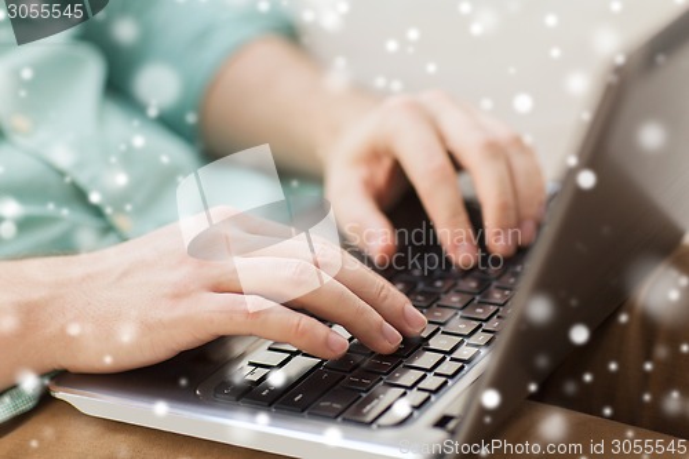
Input: In this picture, how far from the camera is the laptop keyboard in cm? Round it.
Output: I'd say 90 centimeters.
Input: Depth difference? the surface at column 146, row 204 vs. the surface at column 196, row 251. [cm] Round it.
Output: 33 centimeters farther.
Input: Tell me how far into the scene the surface at column 83, row 308 sits, measured from the camera. [cm] Round it.
Output: About 99 centimeters.
Input: How distant is the surface at column 83, row 308 from the laptop keyboard at column 390, row 374 in cm? Round it.
Output: About 24 centimeters apart.
Input: From this vantage point, how far off is the surface at column 262, row 281 in cm? Round it.
Output: I'd say 95 centimeters.
